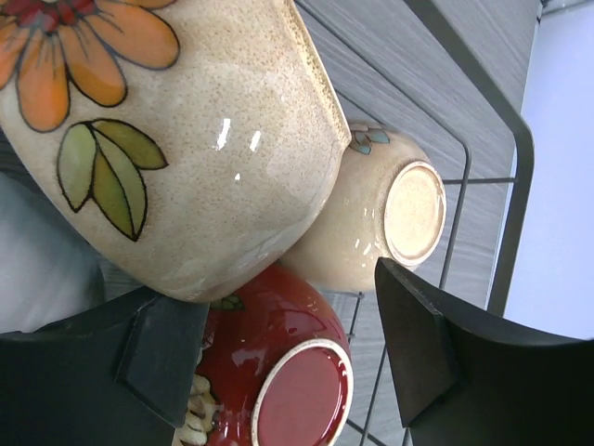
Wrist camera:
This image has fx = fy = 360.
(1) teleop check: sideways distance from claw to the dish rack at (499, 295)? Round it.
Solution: Right 12 cm
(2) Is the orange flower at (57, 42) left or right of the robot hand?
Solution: Left
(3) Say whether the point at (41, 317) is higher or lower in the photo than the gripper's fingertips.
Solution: Lower
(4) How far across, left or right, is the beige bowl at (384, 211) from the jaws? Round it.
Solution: Right 5 cm
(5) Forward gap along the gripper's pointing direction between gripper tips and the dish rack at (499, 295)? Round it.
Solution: About 2 cm
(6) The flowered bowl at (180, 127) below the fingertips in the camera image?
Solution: No
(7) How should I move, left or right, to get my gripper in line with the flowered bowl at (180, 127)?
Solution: Left
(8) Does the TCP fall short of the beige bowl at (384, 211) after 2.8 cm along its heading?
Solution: Yes
